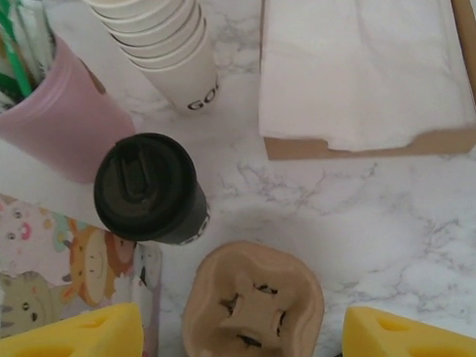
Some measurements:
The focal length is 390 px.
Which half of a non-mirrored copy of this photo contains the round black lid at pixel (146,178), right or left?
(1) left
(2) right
(1) left

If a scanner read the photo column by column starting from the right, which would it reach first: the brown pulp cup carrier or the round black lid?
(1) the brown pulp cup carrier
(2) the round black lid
(1) the brown pulp cup carrier

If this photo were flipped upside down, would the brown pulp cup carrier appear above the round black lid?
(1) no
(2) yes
(2) yes

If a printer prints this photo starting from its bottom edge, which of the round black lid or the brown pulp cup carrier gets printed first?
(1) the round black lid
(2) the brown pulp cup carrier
(2) the brown pulp cup carrier

